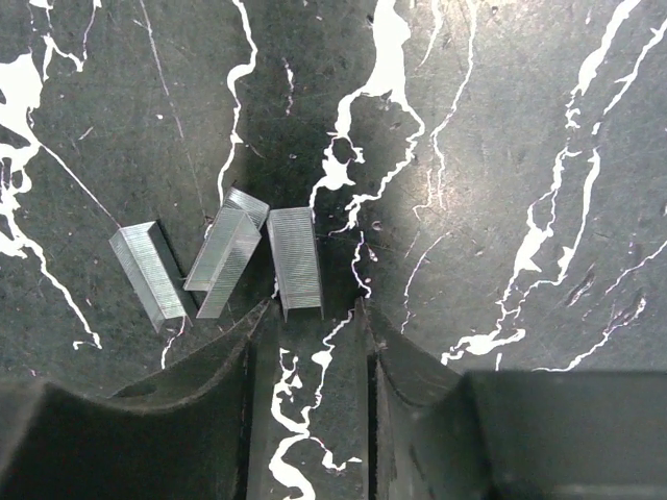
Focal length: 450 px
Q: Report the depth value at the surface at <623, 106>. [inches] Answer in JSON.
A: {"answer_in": 4.7}
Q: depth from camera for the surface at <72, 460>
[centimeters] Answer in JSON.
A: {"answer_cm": 3.9}
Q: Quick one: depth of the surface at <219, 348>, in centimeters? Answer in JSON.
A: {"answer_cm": 10.0}
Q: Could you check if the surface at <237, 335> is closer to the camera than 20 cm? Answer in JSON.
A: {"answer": true}
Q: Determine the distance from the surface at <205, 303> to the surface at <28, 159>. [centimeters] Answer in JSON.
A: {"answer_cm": 6.5}
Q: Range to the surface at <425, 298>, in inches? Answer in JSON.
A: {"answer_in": 5.9}
